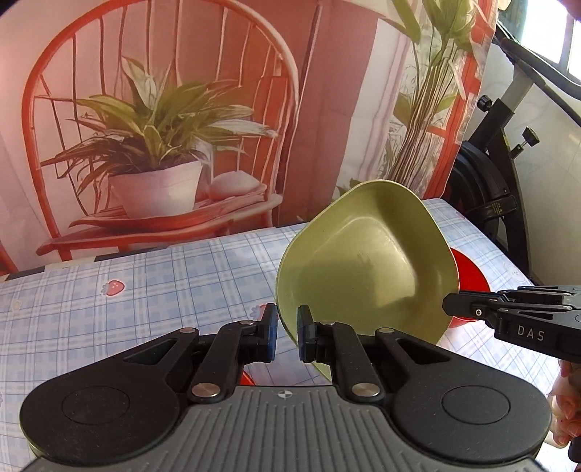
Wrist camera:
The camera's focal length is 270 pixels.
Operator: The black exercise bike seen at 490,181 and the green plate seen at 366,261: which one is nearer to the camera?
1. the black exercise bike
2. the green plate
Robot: 2
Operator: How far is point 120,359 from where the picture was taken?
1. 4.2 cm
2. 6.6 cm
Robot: 2
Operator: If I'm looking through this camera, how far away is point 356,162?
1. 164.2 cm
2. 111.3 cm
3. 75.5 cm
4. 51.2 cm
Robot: 4
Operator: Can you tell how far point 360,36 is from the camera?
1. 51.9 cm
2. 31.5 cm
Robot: 2
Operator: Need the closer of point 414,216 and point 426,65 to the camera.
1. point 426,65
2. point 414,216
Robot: 2
